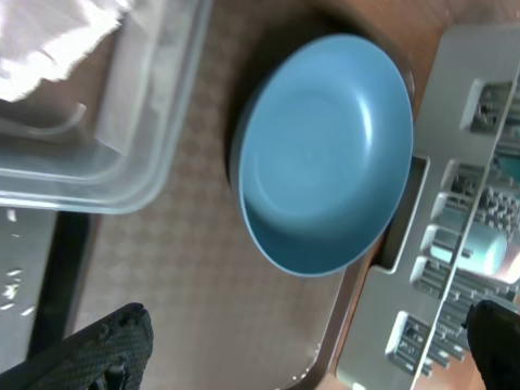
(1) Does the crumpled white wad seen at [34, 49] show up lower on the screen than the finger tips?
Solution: No.
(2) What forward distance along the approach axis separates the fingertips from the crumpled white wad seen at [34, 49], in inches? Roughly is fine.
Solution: 3 inches.
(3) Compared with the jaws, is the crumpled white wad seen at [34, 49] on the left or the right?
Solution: Left.
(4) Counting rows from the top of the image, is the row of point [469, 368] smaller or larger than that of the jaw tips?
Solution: Larger.
